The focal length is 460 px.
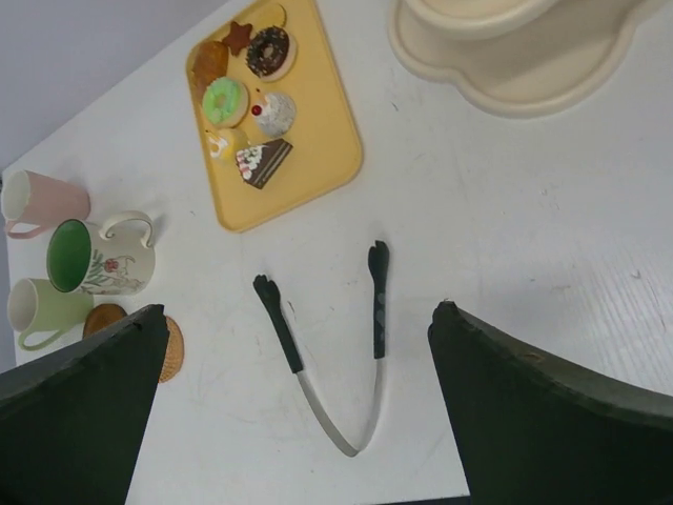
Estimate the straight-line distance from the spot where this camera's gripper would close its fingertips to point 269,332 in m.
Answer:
0.432

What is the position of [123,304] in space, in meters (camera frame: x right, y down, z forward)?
(-0.337, 0.082, 0.690)

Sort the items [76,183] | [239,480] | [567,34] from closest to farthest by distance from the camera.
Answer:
[567,34]
[239,480]
[76,183]

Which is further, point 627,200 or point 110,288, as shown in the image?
point 110,288

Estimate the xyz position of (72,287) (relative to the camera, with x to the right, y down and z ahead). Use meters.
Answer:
(-0.360, 0.048, 0.588)

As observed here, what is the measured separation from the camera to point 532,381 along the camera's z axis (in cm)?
8.7

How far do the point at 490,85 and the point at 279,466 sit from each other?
487 millimetres

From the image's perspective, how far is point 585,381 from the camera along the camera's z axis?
86mm

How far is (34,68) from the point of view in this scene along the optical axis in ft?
2.248

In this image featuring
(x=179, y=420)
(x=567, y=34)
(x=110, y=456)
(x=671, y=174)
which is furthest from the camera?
(x=179, y=420)

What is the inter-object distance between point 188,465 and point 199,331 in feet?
0.593

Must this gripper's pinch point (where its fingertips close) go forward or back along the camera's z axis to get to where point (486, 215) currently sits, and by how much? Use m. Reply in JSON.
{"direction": "forward", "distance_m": 0.324}

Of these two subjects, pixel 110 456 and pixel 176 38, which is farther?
pixel 176 38

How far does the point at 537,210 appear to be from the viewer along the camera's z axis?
453 millimetres

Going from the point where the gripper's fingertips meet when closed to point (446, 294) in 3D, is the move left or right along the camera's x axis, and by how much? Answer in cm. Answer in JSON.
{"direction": "right", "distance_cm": 12.6}

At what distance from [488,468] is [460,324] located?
0.117ft

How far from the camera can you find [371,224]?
1.723 ft

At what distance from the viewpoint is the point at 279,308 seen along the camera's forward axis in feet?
1.835

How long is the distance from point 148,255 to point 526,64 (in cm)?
54.1

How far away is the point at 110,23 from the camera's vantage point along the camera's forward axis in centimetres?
65.0

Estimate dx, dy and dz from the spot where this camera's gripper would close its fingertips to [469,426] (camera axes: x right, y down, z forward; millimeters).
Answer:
(46, 25, -32)

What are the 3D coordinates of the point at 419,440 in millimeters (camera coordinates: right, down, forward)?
(84, 194, 475)

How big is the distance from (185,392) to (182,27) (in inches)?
21.82

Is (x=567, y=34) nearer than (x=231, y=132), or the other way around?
(x=567, y=34)

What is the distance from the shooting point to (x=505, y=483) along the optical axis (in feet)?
0.321

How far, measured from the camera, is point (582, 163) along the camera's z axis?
0.441 m

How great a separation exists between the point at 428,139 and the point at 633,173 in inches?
7.55
